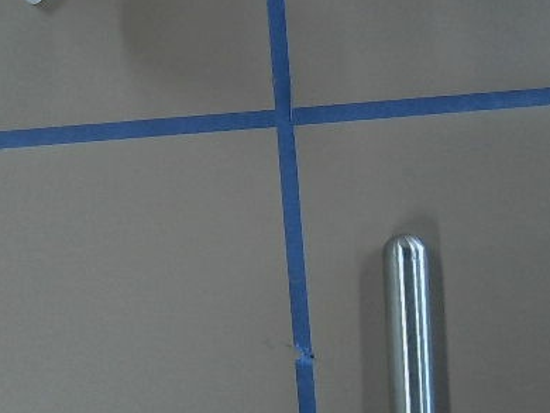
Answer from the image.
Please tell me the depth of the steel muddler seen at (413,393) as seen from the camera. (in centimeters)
36.0 centimeters
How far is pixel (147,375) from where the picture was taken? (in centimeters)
37.3 centimeters
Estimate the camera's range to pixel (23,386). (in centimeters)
37.3 centimeters
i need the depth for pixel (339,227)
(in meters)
0.373 meters
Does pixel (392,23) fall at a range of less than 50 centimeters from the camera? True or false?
true
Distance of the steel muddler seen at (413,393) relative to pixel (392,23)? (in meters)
0.207 meters
